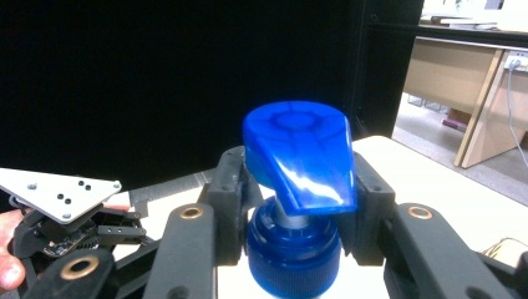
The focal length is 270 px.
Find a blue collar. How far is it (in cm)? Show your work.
Location: (294, 253)
Opposite edges: (246, 238), (337, 268)
Apparent size = √((337 - 246)² + (268 - 238)²) = 96 px
Real size ≈ 2.8 cm
Depth = focal length × real size / apparent size = 270 × 2.8 / 96 = 7.9 cm
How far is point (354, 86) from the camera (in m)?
1.422
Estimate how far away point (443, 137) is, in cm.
194.5
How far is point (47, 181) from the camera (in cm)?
21.1
